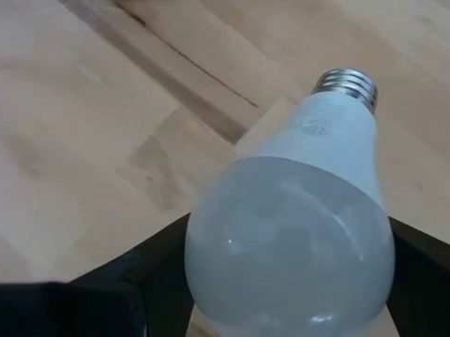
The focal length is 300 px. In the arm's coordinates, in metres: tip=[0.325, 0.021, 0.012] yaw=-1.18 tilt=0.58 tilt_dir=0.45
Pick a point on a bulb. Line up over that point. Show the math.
Bulb: pixel (290, 253)
Going straight down, the gripper lands at: (288, 220)
Offset right in the image ≈ -0.002 m
Offset up in the image ≈ -0.009 m
Image right, in the arm's axes = (cos(yaw), sin(yaw)) = (cos(-1.18), sin(-1.18)) = (0.381, -0.925)
Image up, in the arm's axes = (-sin(yaw), cos(yaw)) = (0.925, 0.381)
Move = offset right · image right + offset up · image up = -0.002 · (0.381, -0.925) + (-0.009) · (0.925, 0.381) = (-0.009, -0.002) m
Goal = tip + move = (0.325, 0.021) + (-0.009, -0.002) = (0.316, 0.019) m
Distance to move = √((-0.009)² + (-0.002)²) = 0.009 m
Lined up before moving (within 0.02 m)? 0.009 < 0.02, so yes
